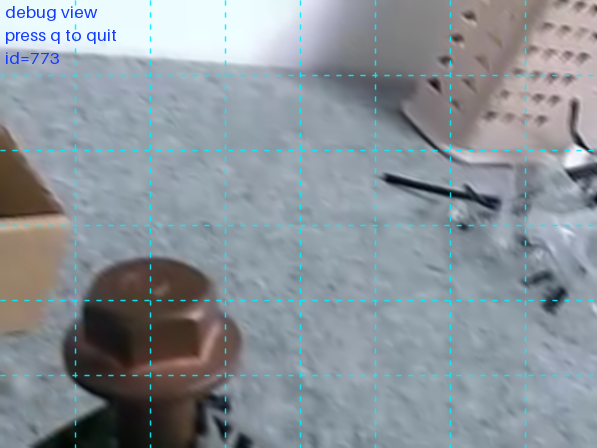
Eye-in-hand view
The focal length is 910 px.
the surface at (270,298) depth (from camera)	39.6 cm
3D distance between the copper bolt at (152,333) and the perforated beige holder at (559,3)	53.5 cm
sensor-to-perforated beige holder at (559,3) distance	59.0 cm
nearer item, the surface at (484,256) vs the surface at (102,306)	the surface at (102,306)
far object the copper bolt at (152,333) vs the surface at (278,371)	the surface at (278,371)
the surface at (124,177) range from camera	43.4 cm
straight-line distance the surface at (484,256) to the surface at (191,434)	40.6 cm
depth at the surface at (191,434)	11.8 cm
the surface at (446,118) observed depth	64.7 cm
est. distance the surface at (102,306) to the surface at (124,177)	33.4 cm
